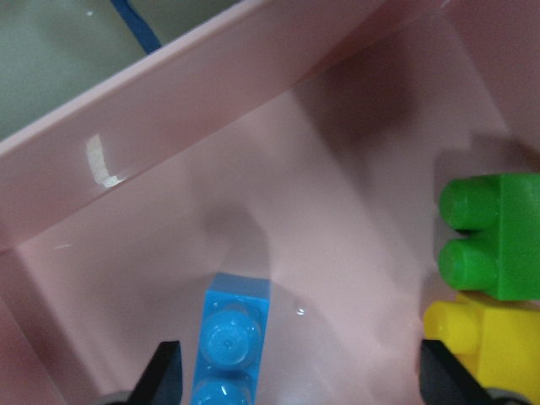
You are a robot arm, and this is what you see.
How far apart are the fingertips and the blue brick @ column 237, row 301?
About 4.4 cm
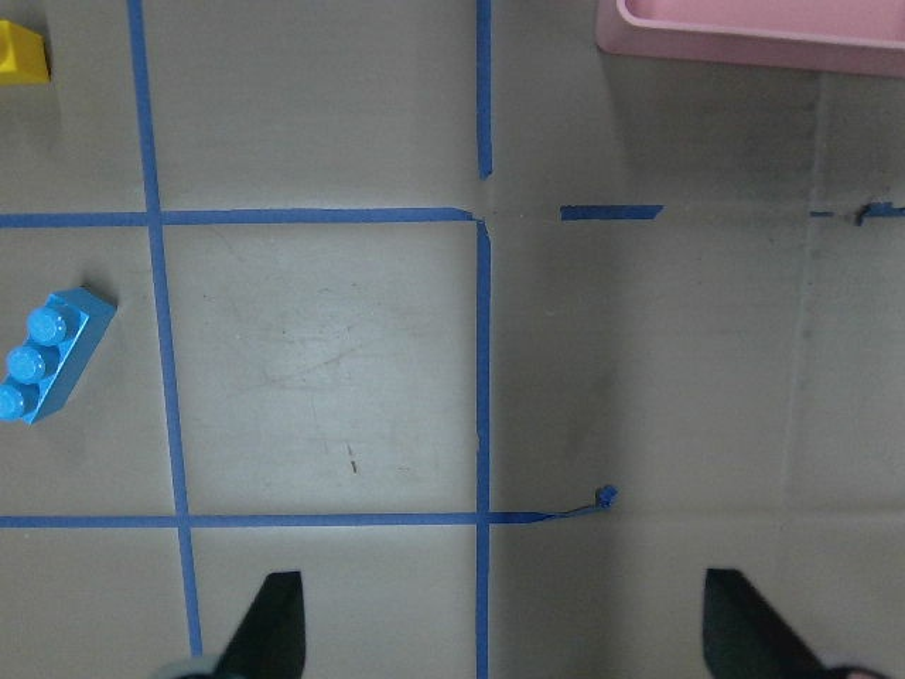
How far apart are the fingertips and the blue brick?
About 41.3 cm
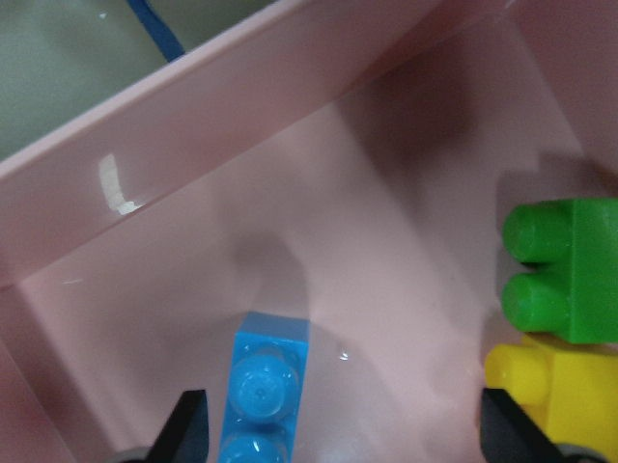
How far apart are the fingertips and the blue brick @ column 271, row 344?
About 4.6 cm
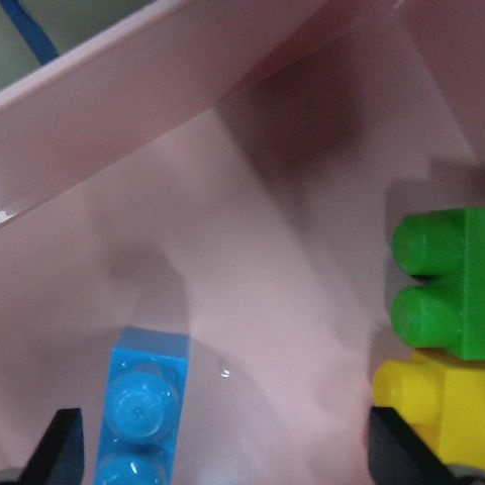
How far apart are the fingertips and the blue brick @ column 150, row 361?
About 4.5 cm
